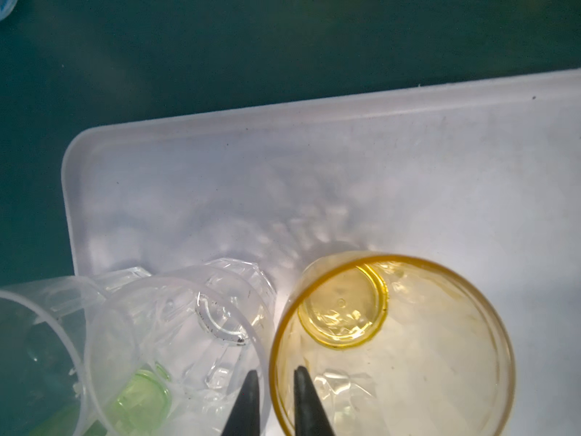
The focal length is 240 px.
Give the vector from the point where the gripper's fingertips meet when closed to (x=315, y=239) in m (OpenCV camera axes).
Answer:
(0.024, -0.044, 0.084)

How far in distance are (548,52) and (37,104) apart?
1.154 feet

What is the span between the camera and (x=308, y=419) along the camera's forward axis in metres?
0.065

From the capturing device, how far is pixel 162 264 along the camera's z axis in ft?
0.595

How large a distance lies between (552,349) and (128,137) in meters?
0.325

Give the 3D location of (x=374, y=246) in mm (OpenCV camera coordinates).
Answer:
(57, 19, 171)

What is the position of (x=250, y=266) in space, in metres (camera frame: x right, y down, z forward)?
(-0.030, 0.035, 0.177)

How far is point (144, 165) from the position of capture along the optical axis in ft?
0.591

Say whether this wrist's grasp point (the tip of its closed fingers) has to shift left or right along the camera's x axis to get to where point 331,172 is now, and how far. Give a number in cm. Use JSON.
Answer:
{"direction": "right", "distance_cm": 3.4}

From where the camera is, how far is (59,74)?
0.186 meters

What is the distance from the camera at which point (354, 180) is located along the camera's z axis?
0.170 m

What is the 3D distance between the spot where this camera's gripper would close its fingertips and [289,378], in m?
0.038

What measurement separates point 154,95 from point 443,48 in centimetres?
19.6

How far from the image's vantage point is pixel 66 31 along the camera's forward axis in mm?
185

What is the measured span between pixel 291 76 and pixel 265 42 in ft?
0.091

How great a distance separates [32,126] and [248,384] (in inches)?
10.01

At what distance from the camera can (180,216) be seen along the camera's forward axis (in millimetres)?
179

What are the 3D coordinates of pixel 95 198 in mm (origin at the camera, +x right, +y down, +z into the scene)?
(-152, -14, 182)

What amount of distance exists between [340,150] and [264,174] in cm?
5.4

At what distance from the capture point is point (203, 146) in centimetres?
17.7

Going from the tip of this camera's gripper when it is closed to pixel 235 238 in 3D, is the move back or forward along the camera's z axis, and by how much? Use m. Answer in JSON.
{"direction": "forward", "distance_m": 0.088}

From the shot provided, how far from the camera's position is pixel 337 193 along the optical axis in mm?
171
